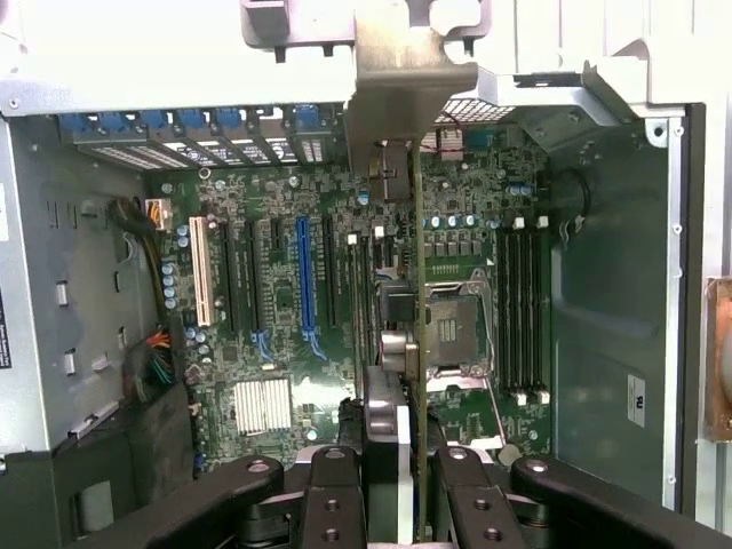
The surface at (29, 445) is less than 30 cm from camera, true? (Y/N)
Y
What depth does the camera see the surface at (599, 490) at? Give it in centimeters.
about 9.1 cm
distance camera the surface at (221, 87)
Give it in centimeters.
about 20.9 cm
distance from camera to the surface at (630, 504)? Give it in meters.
about 0.086 m
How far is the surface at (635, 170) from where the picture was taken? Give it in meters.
about 0.259 m
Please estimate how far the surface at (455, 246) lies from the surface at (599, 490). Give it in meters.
about 0.290 m
